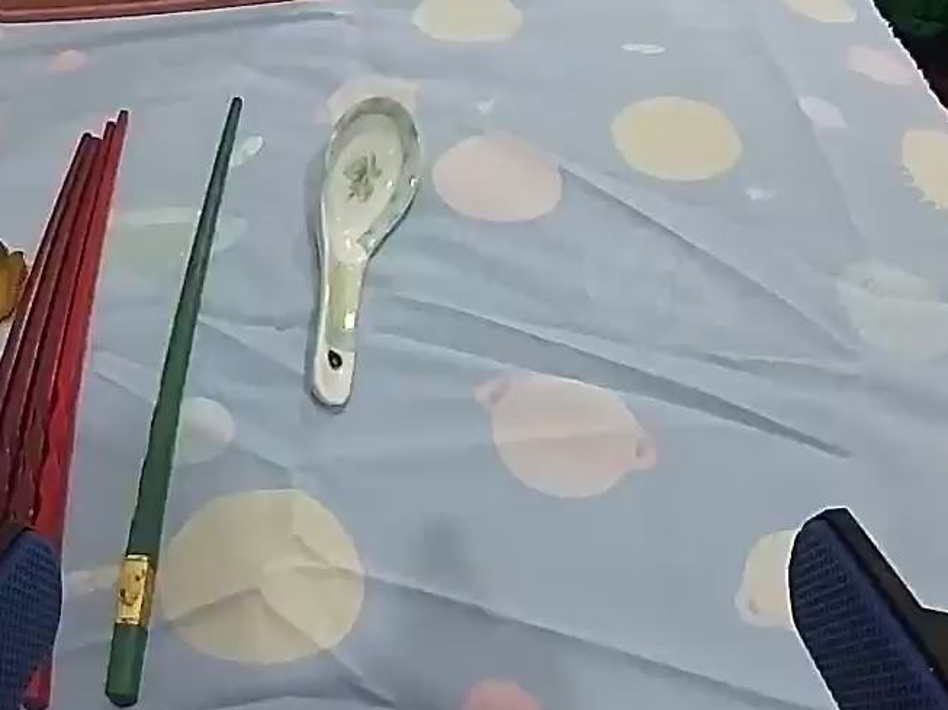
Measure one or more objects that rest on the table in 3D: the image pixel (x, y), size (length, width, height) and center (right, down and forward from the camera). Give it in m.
- white ceramic spoon: [372, 156], [0.119, 0.030, 0.018], [-0.042, -0.039, 0.292] m

